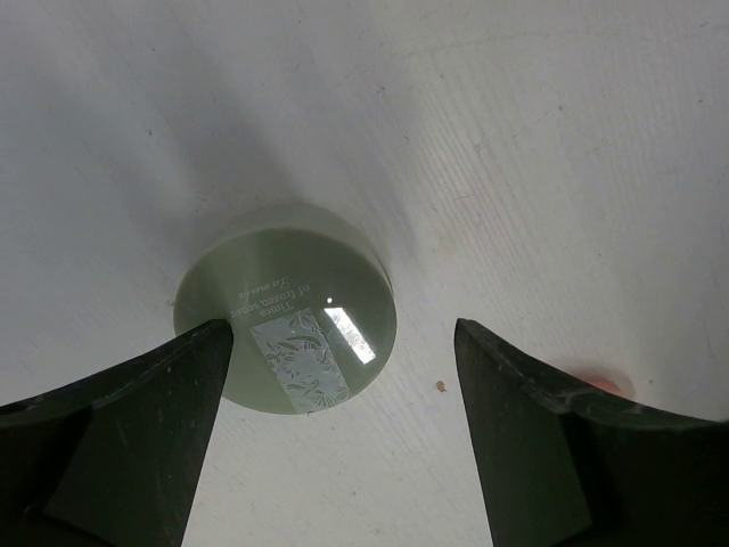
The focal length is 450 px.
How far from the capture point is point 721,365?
209mm

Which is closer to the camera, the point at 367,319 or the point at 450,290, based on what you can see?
the point at 367,319

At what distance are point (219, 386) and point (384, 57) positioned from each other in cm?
11.6

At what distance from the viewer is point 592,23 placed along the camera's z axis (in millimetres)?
141

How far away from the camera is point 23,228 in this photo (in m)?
0.16

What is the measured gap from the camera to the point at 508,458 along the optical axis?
9.3cm

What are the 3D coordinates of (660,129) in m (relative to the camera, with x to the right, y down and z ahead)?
(0.108, -0.053, 0.157)

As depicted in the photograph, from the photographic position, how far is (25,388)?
191mm

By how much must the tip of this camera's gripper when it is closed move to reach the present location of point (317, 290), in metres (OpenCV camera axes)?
(-0.007, -0.013, -0.004)

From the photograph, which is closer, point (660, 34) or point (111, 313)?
point (660, 34)

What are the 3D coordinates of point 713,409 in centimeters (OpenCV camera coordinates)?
(18.0, 6.6, 22.2)

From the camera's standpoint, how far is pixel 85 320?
0.584 feet

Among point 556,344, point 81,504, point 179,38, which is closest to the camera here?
point 81,504

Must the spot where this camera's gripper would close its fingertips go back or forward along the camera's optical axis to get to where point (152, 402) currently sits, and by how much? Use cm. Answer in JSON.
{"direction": "back", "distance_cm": 5.4}

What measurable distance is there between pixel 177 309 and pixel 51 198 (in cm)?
6.1

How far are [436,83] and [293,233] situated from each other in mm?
68

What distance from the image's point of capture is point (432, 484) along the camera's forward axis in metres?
0.23

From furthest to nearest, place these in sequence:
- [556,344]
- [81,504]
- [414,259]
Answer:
[556,344] → [414,259] → [81,504]

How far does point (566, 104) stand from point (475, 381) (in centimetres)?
10.1

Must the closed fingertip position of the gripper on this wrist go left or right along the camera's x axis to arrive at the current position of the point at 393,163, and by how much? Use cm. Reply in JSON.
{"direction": "right", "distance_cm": 1.9}

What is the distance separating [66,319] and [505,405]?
169 millimetres

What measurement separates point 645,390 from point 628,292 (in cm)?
6.0

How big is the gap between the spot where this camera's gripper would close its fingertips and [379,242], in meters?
0.04

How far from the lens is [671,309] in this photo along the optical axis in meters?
0.19

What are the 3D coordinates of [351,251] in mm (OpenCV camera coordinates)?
(-1, -8, 143)

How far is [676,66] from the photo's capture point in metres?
0.15
